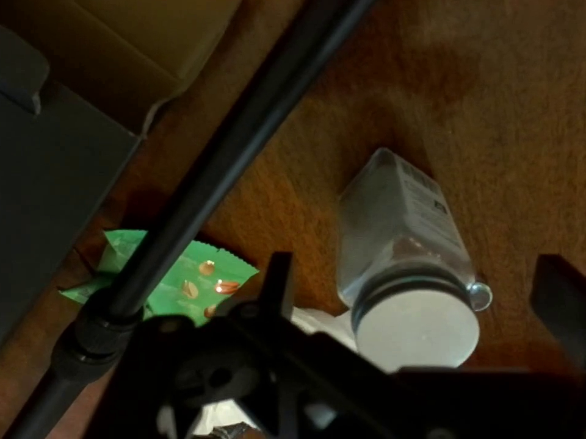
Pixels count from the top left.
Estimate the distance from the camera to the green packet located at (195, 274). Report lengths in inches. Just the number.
10.4

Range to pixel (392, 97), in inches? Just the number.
8.4

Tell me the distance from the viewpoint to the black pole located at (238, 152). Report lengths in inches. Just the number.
7.0

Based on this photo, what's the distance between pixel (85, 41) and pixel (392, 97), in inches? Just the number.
5.6

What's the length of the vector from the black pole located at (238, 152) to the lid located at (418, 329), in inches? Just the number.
3.7

